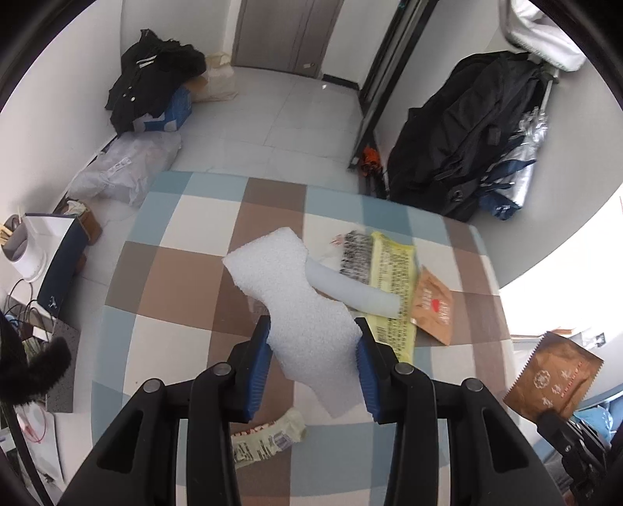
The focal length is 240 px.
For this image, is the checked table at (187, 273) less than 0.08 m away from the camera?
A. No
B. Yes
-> A
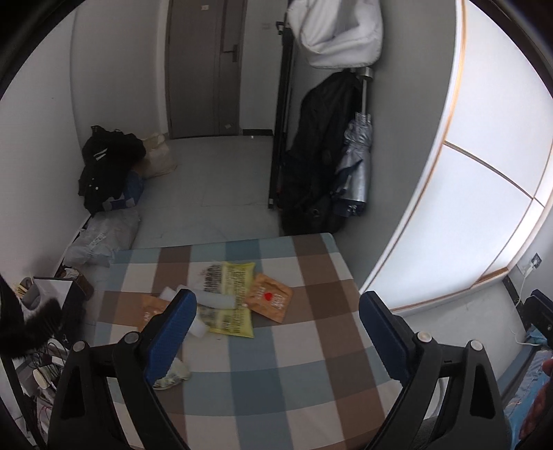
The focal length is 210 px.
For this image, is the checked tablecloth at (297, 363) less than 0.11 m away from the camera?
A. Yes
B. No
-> B
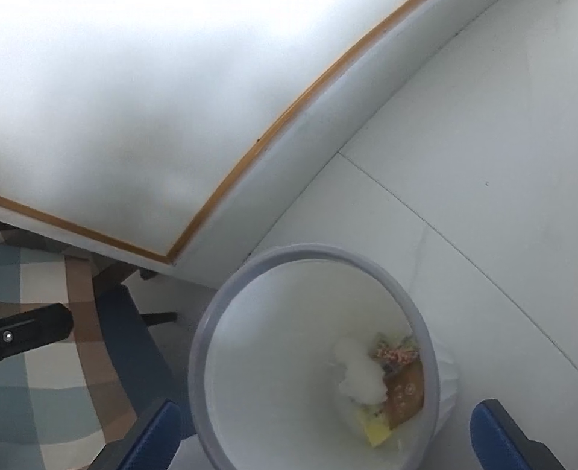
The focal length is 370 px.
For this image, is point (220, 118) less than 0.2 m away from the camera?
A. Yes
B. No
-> B
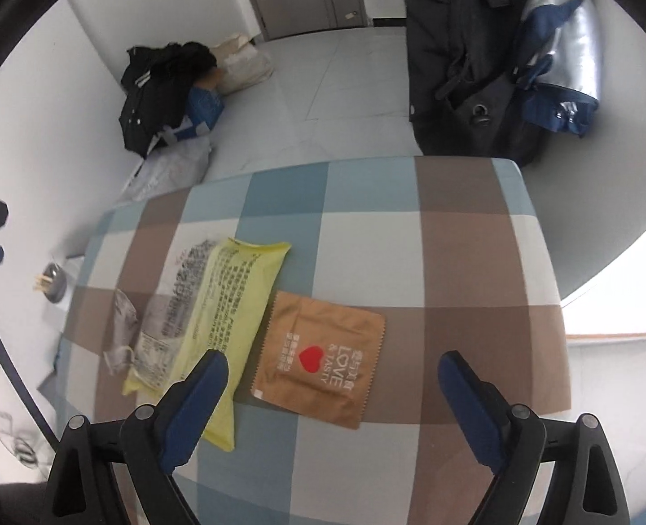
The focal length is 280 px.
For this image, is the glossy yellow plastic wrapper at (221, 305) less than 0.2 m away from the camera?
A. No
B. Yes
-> B
